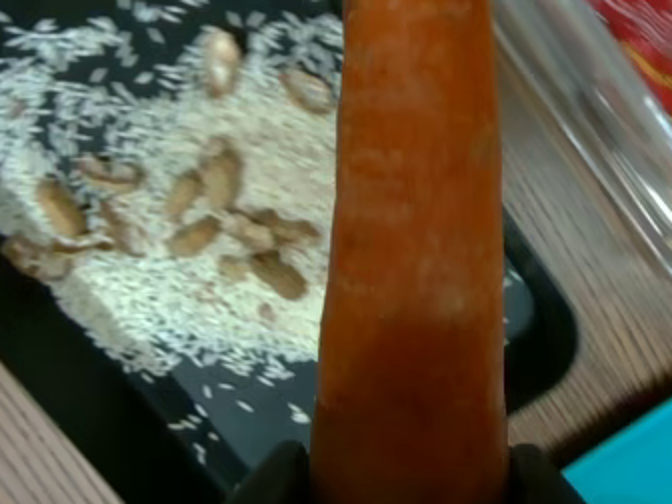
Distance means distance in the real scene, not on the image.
dist the point at (269, 491) to the point at (475, 477)? Tell me briefly.
Answer: 2.5 centimetres or so.
Quick one: depth of the point at (615, 297)? Tell me briefly.
Answer: Somewhere near 26.1 centimetres.
Looking at this photo, what's the depth of the point at (113, 373)? Tell me briefly.
Answer: Roughly 29.3 centimetres.
39 centimetres: is the point at (591, 223) farther than that from the camera?
Answer: No.
Which has the larger depth value, the point at (475, 477) or the point at (551, 237)? Answer in a sentence.
Answer: The point at (551, 237) sits farther back.
Is the camera more than 5.4 centimetres away from the point at (361, 335)?
Answer: Yes.
Is the point at (269, 491) at less than 3.2 centimetres from the camera?
Answer: No.
Taking depth into account, what's the distance between the point at (113, 373) and the point at (591, 223)? Tell me briefly.
Answer: Roughly 21.3 centimetres in a straight line.
